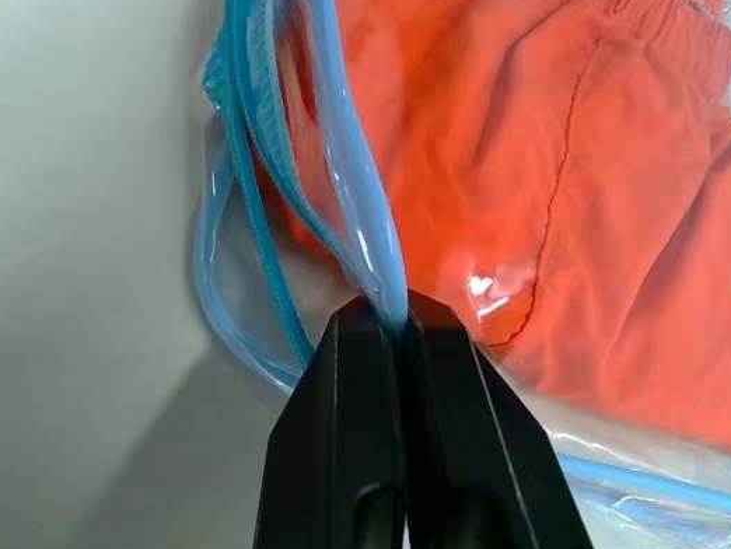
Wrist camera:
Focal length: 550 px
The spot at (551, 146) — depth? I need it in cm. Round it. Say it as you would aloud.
fourteen centimetres

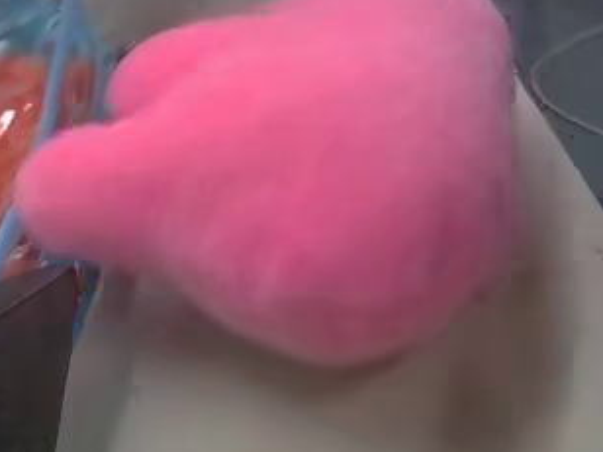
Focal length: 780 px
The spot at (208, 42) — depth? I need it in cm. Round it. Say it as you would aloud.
sixteen centimetres

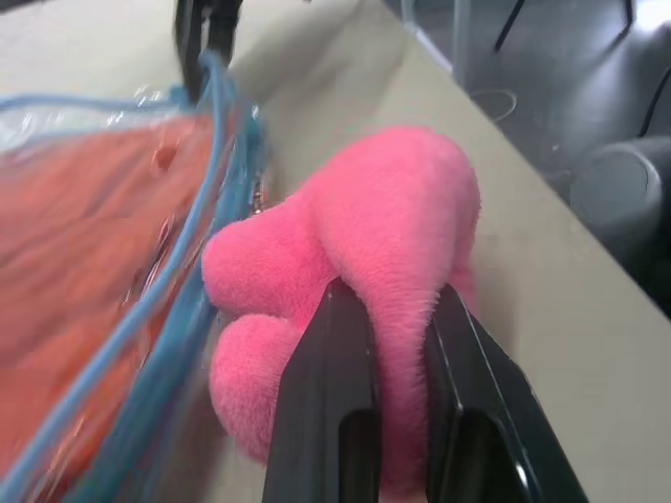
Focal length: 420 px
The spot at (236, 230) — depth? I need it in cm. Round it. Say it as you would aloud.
eleven centimetres

